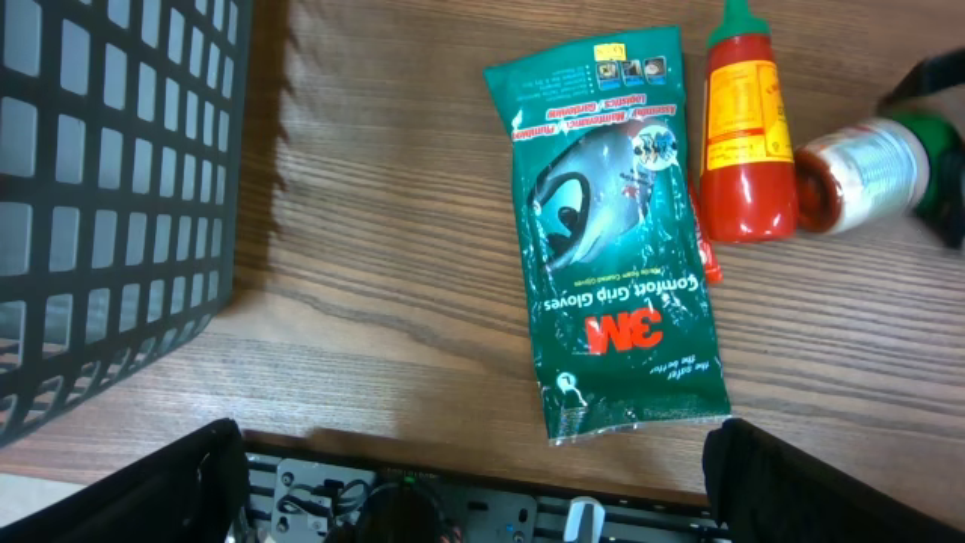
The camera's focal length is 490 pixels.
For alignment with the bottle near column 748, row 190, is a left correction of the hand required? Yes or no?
No.
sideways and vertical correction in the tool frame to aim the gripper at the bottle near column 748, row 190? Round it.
Right 18cm and down 2cm.
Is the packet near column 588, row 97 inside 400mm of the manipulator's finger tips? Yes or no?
Yes.
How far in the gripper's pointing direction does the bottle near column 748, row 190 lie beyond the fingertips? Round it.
25cm.
